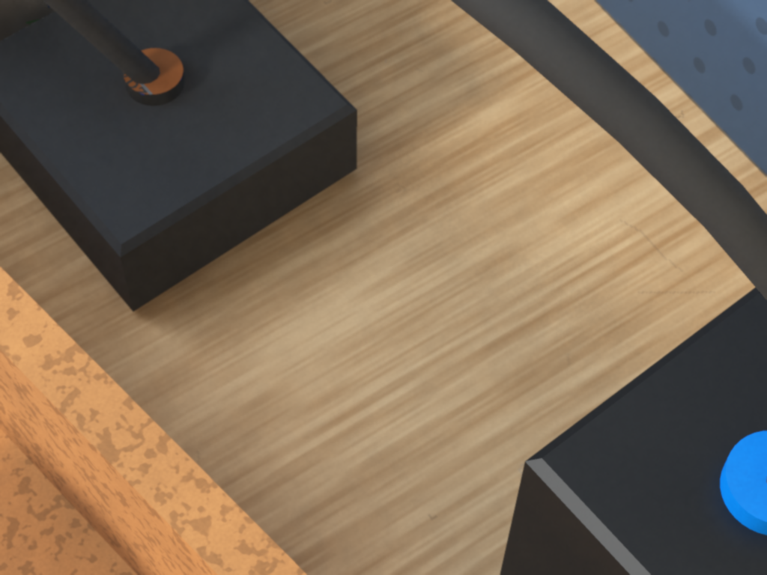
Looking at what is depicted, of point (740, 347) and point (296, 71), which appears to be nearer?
point (740, 347)

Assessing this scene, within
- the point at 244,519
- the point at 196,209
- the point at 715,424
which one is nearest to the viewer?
the point at 715,424

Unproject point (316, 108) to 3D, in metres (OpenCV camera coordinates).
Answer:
(-0.019, -0.049, 0.431)

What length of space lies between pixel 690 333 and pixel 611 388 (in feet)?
0.096

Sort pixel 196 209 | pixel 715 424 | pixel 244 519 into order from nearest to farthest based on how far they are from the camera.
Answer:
1. pixel 715 424
2. pixel 244 519
3. pixel 196 209

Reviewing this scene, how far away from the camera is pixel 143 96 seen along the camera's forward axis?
42.7 centimetres

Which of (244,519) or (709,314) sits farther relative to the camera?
(709,314)

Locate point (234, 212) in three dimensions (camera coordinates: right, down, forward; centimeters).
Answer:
(-4.1, -2.1, 42.9)

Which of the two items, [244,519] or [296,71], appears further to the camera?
[296,71]

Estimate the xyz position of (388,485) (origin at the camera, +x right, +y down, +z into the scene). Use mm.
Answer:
(1, 52, 407)

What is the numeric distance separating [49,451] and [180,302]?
73mm

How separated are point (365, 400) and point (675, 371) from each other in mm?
145

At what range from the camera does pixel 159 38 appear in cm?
44.3

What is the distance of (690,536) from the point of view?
0.888ft

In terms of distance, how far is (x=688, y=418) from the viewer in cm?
28.3

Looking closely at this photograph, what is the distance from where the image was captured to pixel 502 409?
16.49 inches

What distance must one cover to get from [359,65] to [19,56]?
10.4 cm

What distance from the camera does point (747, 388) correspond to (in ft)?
0.938

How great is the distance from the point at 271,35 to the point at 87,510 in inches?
5.74

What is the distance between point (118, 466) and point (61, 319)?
0.373 feet

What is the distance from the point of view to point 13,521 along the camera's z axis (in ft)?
1.300

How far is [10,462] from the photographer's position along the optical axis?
1.329ft

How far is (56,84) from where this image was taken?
0.433 meters
